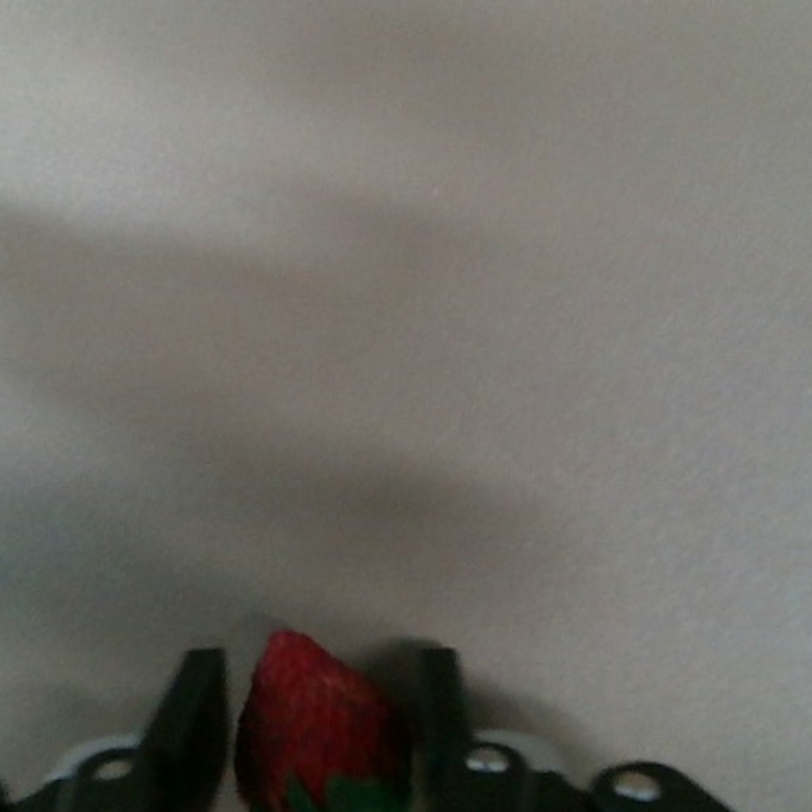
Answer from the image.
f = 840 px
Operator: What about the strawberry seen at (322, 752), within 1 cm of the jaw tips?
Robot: no
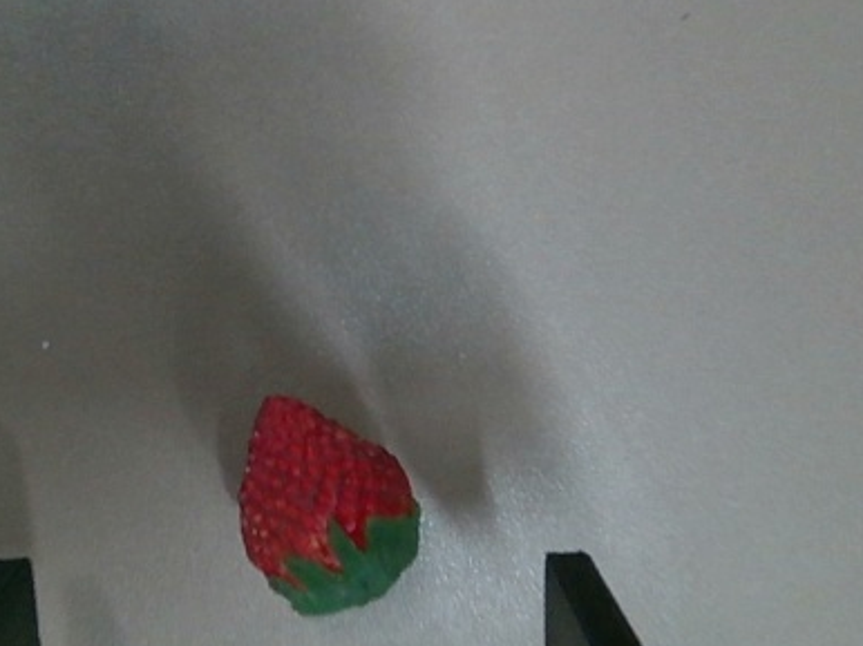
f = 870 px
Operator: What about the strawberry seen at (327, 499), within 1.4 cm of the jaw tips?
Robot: no
